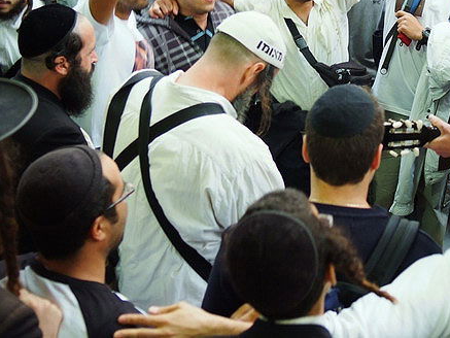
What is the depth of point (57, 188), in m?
2.067
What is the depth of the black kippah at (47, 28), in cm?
268.0
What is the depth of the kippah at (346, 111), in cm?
233.0
